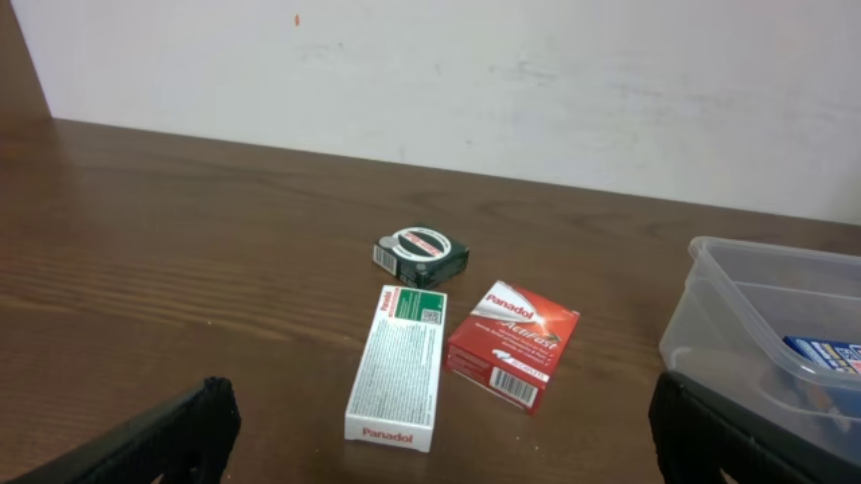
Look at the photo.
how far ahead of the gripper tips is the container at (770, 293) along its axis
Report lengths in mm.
Approximately 219 millimetres.
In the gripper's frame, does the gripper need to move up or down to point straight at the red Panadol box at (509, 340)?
Shift down.
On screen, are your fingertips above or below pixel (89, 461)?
The fingertips appear above pixel (89, 461) in the picture.
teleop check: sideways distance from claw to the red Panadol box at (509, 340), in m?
Probably 0.052 metres right.
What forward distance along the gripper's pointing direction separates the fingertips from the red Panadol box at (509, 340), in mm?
I'd say 170 millimetres.
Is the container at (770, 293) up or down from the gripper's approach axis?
Go down.
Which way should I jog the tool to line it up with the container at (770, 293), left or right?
Going by the photo, right.
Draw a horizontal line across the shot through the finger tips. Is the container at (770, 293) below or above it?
In the shot, the container at (770, 293) is above the finger tips.
